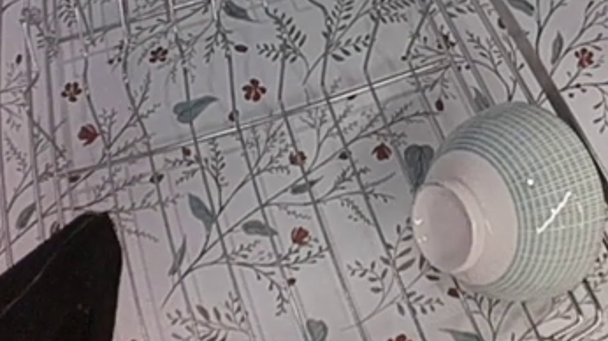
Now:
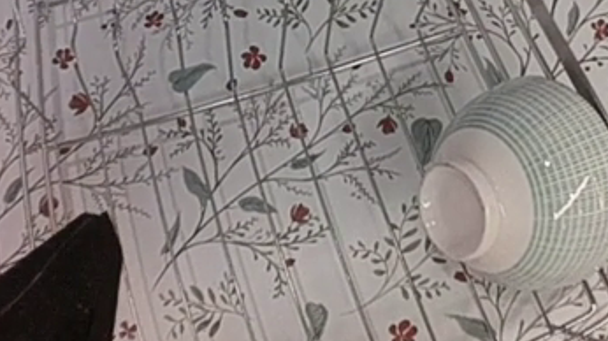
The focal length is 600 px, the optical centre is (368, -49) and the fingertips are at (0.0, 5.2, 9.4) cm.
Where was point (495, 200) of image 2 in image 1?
[480, 215]
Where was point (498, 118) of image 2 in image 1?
[483, 140]
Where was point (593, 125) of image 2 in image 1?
[571, 145]
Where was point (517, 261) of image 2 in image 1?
[503, 272]
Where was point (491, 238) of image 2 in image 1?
[478, 250]
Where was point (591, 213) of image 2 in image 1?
[571, 226]
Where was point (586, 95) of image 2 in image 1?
[564, 118]
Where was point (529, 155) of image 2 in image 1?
[512, 173]
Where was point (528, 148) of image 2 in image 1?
[510, 167]
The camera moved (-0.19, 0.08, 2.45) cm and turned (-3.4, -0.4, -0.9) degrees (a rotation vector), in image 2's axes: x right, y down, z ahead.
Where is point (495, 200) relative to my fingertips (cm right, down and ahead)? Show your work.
Match in image 1: (480, 215)
Lens distortion: too large to triangulate
Depth ≈ 23.8 cm
Right of the camera ≈ 5.4 cm
Down from the camera ≈ 10.6 cm
From the fingertips = (right, down, depth) - fingertips = (5.4, 10.6, 23.8) - (0.0, 5.2, 9.4) = (5.4, 5.4, 14.4) cm
Is that point where the fingertips would close? no
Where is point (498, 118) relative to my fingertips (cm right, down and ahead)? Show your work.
Match in image 1: (483, 140)
Lens distortion: small
With the camera's turn undone = (483, 140) rotated by (3.4, 0.4, 0.9) degrees = (483, 104)
Parallax in x = 483 - 498 = -15 px
Pixels from centre = 483 - 368 = 115 px
Depth = (focal length · move right - pixels from centre · move ahead) / parallax = (600 · (-0.19) - 115 · 2.45) / (-15) = (-114 - 281.75) / (-15) = -395.75 / (-15) = 26.4 cm
Right of the camera ≈ 5.9 cm
Down from the camera ≈ 7.6 cm
From the fingertips = (right, down, depth) - fingertips = (5.9, 7.6, 26.4) - (0.0, 5.2, 9.4) = (5.9, 2.4, 17.0) cm
Is that point where the fingertips would close? no
